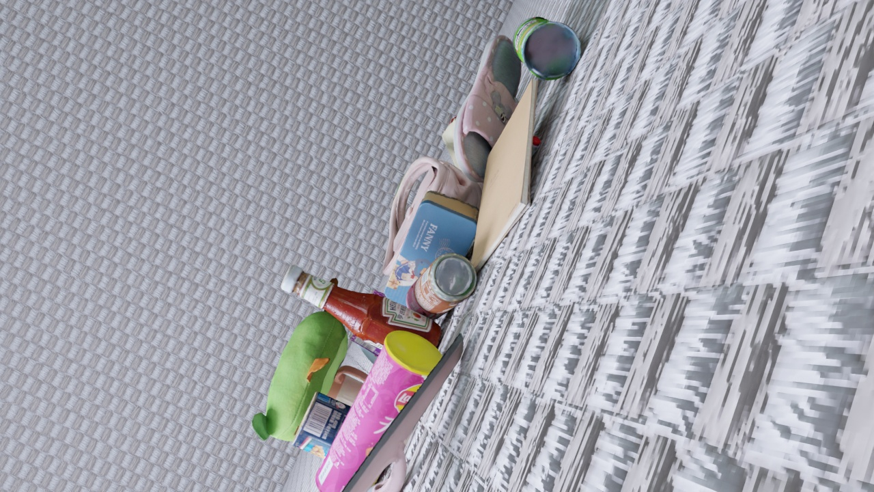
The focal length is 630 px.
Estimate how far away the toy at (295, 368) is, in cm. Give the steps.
Opposite edges: (324, 312), (264, 440)
Real size ~ 21.1 cm
Size in the image = sqrt((324 - 264)**2 + (440 - 312)**2) = 141 px
Distance = focal length * real size / size in the image = 630 * 21.1 / 141 = 94.3 cm
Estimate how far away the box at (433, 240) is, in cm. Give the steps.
Opposite edges: (452, 198), (403, 305)
Real size ~ 16.4 cm
Size in the image = sqrt((452 - 403)**2 + (305 - 198)**2) = 118 px
Distance = focal length * real size / size in the image = 630 * 16.4 / 118 = 87.6 cm
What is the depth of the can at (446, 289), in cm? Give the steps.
Opposite edges: (414, 311), (468, 259)
Real size ~ 9.3 cm
Size in the image = sqrt((468 - 414)**2 + (311 - 259)**2) = 75 px
Distance = focal length * real size / size in the image = 630 * 9.3 / 75 = 78.1 cm
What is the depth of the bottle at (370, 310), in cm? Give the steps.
Opposite edges: (280, 286), (439, 340)
Real size ~ 21.0 cm
Size in the image = sqrt((439 - 280)**2 + (340 - 286)**2) = 168 px
Distance = focal length * real size / size in the image = 630 * 21.0 / 168 = 78.8 cm
